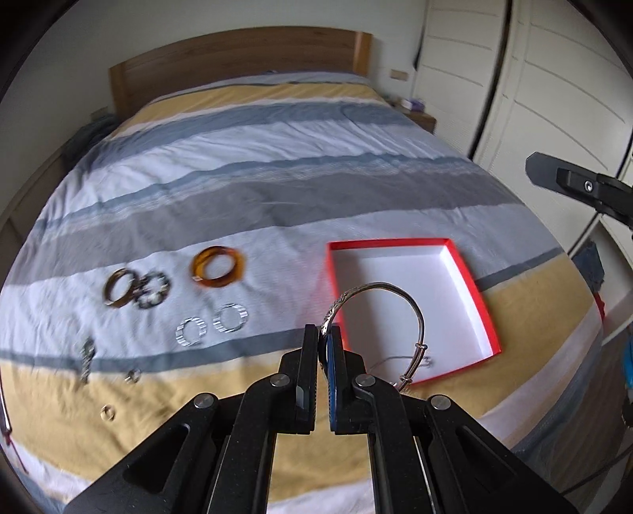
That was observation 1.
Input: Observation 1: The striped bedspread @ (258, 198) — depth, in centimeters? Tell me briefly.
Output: Estimated at 44.1 cm.
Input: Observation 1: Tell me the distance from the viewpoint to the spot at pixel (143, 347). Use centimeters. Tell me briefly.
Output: It's roughly 24.8 cm from the lens.
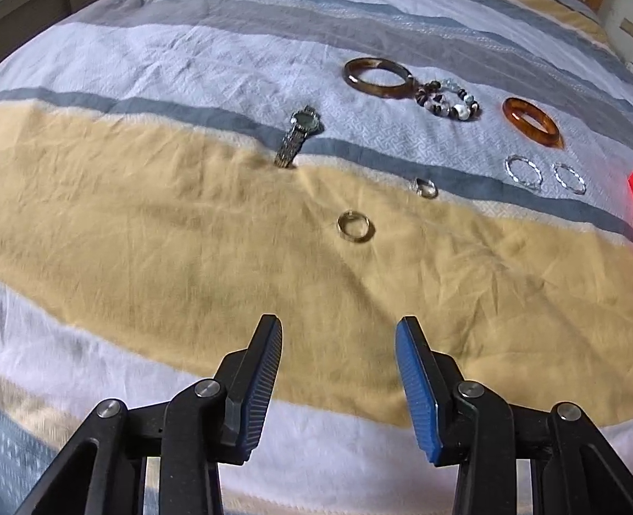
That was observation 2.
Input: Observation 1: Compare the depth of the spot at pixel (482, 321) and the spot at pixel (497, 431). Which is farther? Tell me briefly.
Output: The spot at pixel (482, 321), I'd say.
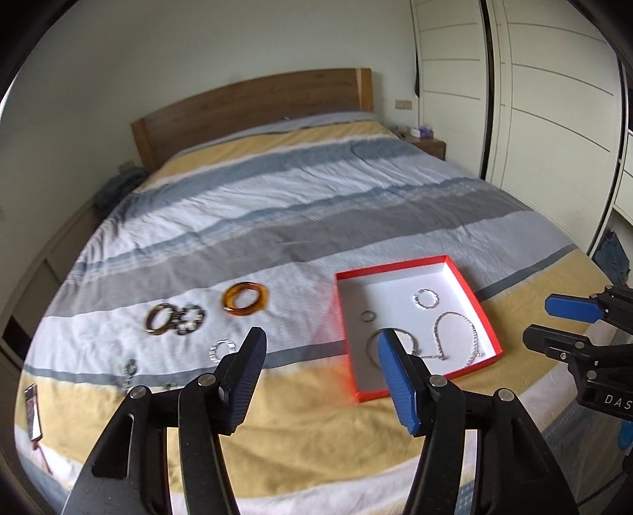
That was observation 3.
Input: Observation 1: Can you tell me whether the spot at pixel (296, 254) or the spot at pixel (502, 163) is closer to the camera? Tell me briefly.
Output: I'd say the spot at pixel (296, 254).
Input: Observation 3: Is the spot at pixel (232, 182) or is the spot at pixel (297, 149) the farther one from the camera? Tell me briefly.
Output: The spot at pixel (297, 149) is deeper.
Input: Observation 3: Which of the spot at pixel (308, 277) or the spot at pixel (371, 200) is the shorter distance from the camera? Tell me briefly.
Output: Looks like the spot at pixel (308, 277).
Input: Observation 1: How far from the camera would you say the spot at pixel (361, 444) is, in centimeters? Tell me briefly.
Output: 20.6 cm or so.
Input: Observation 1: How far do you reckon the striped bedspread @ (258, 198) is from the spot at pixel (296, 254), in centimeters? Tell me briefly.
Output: Looks like 16.1 cm.
